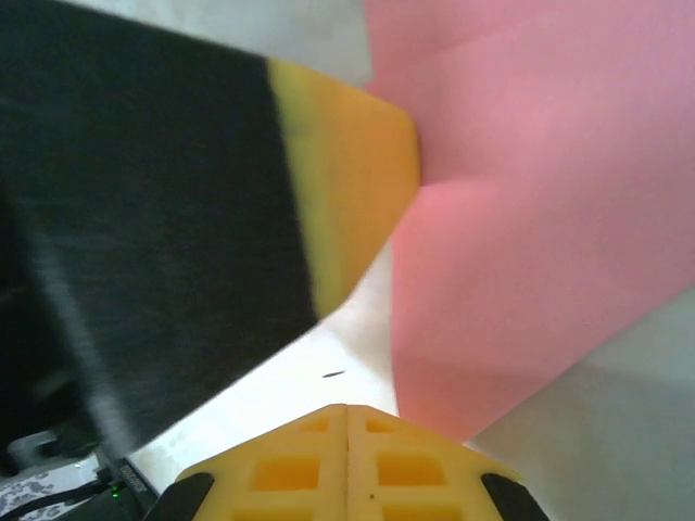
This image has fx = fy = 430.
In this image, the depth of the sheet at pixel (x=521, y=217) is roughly 75 mm.
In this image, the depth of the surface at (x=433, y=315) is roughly 94 mm.
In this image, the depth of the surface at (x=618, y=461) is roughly 73 mm.
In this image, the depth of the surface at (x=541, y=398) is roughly 80 mm.
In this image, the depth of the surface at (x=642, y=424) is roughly 69 mm.
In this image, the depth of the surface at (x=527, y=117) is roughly 71 mm.
